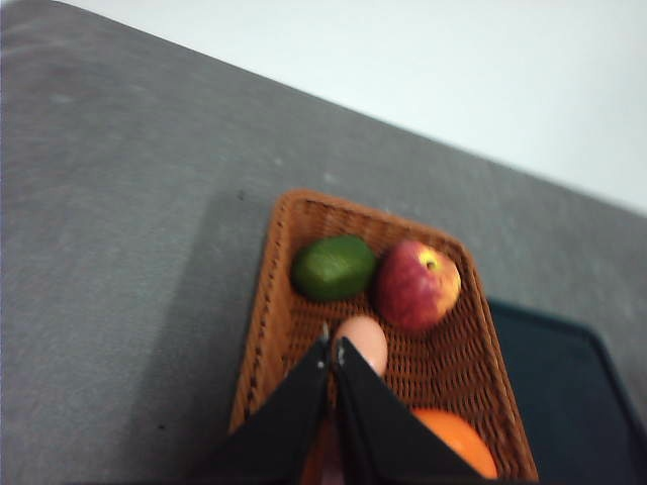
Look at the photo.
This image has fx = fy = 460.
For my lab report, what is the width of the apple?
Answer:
6.7 cm
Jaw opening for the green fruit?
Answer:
7.4 cm
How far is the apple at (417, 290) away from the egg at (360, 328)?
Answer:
5.9 cm
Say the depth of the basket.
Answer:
38.3 cm
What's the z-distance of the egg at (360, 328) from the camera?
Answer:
35.2 cm
